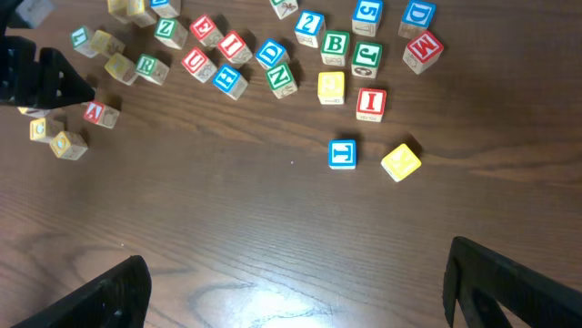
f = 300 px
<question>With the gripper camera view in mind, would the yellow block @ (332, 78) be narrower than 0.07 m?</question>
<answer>Yes</answer>
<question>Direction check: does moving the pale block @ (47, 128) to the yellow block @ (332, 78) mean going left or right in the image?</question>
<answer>Right</answer>
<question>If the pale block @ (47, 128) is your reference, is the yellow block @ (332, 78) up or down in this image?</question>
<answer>Up</answer>
